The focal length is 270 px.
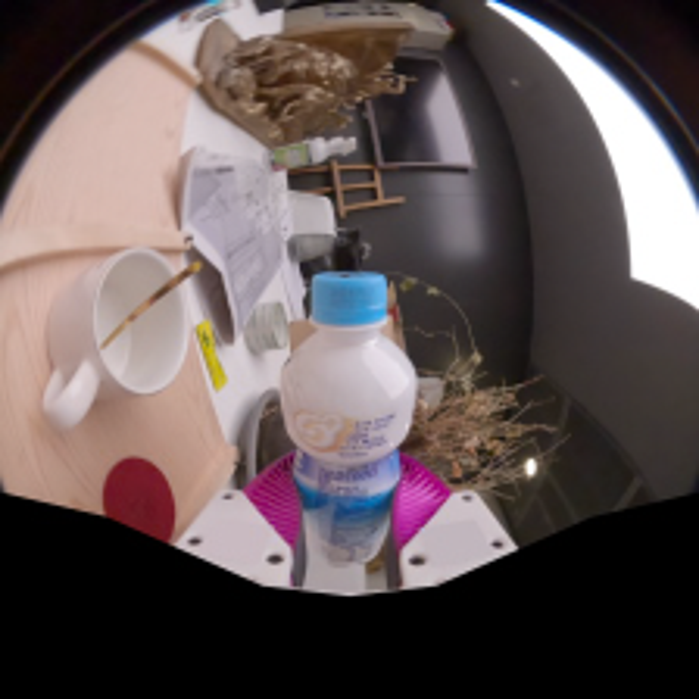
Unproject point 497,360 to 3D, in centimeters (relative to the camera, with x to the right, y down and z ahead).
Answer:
(154.5, 13.1, 258.4)

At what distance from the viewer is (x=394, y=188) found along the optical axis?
2.041 meters

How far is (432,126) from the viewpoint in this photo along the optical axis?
171.5 cm

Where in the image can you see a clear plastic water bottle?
(347, 407)

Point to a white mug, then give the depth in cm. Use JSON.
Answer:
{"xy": [132, 319], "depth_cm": 12.9}

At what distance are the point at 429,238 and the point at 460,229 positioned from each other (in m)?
0.322

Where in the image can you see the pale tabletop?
(110,157)

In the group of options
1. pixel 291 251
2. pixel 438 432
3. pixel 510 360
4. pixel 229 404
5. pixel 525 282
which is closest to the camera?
pixel 229 404

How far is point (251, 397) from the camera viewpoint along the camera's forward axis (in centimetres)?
42.4

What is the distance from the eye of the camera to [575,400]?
1775 mm

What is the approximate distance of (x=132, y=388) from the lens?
10.2 centimetres

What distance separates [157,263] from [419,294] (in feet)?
7.897

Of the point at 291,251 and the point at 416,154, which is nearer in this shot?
the point at 291,251

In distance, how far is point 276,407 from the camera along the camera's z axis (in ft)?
1.421

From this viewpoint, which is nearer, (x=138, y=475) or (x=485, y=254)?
(x=138, y=475)

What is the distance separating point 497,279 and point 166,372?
2731mm

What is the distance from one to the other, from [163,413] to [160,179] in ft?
0.813

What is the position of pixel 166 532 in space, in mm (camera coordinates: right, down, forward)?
(-169, 169, 157)

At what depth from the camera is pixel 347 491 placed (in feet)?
0.315

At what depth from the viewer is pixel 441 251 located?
223.2cm
